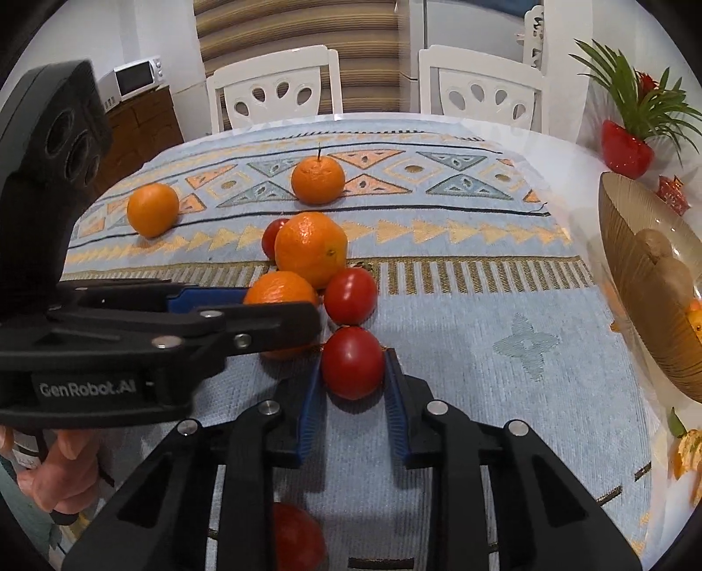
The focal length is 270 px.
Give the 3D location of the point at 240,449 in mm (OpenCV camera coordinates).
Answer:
(-30, 43, 59)

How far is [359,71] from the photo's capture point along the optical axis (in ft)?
4.186

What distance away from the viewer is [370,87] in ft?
4.448

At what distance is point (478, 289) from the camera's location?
0.154 meters

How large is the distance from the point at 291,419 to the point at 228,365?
7.5 cm

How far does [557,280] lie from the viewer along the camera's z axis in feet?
0.498

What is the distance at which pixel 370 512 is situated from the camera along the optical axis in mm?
84

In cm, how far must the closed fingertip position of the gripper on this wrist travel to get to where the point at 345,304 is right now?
3.0

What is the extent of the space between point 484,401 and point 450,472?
7.1 centimetres

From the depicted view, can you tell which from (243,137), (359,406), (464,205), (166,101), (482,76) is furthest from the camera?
(166,101)

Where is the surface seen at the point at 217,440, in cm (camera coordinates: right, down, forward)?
(-4.1, 4.6, 6.5)

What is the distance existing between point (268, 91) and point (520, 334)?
759 millimetres

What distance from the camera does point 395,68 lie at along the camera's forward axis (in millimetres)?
1241

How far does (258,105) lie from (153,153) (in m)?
1.172

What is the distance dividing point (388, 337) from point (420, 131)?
333mm

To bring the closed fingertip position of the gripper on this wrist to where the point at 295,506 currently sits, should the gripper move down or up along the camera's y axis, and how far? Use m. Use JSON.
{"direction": "down", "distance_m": 0.056}

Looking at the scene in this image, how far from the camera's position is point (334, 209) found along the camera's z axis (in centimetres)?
21.8

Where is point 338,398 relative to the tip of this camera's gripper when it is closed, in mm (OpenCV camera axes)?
(-7, 14, -9)

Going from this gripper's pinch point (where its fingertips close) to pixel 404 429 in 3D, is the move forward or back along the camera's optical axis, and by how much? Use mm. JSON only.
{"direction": "back", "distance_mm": 55}

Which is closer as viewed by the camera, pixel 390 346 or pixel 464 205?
pixel 390 346

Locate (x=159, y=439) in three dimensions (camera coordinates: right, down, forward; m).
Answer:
(-0.104, 0.081, 0.102)

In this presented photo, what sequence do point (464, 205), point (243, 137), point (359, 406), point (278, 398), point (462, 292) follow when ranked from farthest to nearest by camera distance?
point (243, 137), point (464, 205), point (462, 292), point (359, 406), point (278, 398)

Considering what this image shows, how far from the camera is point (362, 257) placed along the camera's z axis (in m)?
0.179

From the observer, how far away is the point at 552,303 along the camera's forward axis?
14.1 centimetres

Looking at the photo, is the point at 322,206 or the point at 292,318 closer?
the point at 292,318

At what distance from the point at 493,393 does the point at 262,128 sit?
22.11 inches

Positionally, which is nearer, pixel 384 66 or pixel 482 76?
pixel 482 76
